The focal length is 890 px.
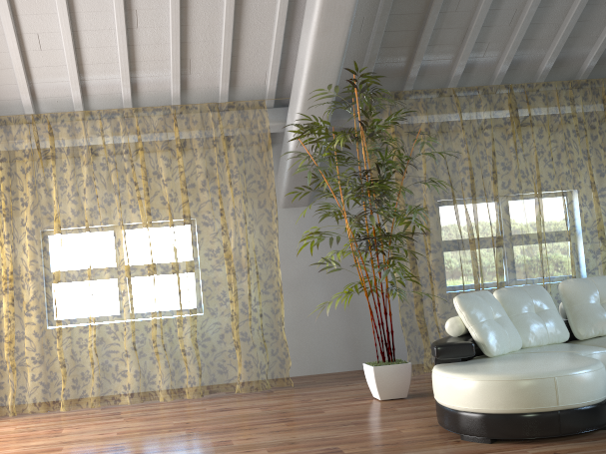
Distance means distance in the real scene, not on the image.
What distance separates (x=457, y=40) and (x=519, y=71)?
2.88 feet

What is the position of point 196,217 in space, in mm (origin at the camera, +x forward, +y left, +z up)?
(14509, 1762, 165)

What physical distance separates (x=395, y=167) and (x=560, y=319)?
61.4 inches

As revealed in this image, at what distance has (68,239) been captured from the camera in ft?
50.0

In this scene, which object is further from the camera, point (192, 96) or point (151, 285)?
point (151, 285)

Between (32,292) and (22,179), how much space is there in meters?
2.00

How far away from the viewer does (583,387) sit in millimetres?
4828

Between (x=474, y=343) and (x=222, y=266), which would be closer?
(x=474, y=343)

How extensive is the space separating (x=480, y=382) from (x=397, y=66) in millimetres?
3879

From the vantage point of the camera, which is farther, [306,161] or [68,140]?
[68,140]

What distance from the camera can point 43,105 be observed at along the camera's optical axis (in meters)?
7.64

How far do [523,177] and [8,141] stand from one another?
8.68 m

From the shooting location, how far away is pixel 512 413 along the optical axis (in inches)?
189

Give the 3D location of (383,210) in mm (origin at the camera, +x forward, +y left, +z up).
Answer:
(6495, -586, 124)

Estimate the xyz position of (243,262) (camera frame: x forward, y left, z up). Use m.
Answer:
(13.78, 0.94, -0.56)

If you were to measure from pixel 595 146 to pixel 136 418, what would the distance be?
9060 millimetres

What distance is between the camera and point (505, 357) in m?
5.50

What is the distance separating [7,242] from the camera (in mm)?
15339

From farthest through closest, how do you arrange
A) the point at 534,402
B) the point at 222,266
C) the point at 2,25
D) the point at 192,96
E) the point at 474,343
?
the point at 222,266
the point at 192,96
the point at 2,25
the point at 474,343
the point at 534,402

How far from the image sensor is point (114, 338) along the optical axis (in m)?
14.7

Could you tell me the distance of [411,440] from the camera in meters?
5.11

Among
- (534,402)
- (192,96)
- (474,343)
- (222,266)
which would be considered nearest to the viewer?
(534,402)

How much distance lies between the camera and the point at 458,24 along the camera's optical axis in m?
7.64
